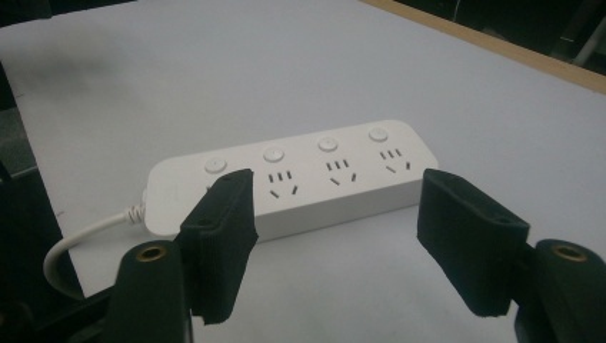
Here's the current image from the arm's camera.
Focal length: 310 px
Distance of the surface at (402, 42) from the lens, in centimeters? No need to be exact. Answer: 44
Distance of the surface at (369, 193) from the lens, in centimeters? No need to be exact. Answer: 21
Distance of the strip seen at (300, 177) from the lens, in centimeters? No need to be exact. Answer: 21
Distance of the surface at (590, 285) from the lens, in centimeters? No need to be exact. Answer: 6
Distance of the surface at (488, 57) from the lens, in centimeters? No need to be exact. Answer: 41
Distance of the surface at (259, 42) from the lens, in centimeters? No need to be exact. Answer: 43
